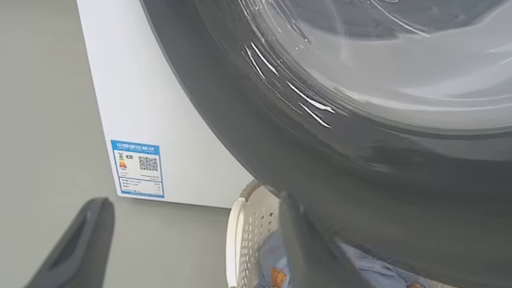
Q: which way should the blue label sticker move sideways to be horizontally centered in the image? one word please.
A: Right.
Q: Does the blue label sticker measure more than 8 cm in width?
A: No.
